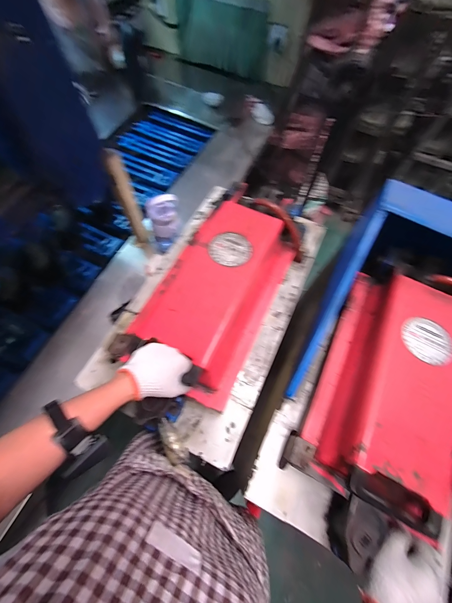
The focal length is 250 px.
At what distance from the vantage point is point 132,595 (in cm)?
20.0

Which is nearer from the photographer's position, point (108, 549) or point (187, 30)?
point (108, 549)

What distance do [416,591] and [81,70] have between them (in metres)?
2.090

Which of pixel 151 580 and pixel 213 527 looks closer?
pixel 151 580

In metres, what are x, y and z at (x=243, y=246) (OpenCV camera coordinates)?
(0.043, -0.132, 0.592)

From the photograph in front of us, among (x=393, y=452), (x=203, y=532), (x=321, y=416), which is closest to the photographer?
(x=203, y=532)

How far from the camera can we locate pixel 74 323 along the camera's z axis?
794 mm

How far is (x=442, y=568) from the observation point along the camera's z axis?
1.537 feet

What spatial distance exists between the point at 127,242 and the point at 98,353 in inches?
19.59

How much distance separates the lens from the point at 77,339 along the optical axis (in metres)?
0.764

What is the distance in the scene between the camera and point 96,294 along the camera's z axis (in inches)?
32.86

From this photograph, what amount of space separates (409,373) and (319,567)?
3.964ft

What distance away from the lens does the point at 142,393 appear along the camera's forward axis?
0.412 metres

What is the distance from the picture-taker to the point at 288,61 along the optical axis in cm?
126.4

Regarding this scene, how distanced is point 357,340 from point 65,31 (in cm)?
173.7

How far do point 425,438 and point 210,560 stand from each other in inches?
15.87

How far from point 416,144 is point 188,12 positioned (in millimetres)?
1496

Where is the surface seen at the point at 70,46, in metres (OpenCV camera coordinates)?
(-0.731, -1.196, 1.160)

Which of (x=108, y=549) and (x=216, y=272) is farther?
(x=216, y=272)

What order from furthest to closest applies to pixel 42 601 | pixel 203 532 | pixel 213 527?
pixel 213 527, pixel 203 532, pixel 42 601

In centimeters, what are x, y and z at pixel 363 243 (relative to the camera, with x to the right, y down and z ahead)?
(31.0, -13.2, 56.0)

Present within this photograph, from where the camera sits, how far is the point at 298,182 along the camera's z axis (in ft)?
5.082

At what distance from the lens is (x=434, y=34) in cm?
116.3
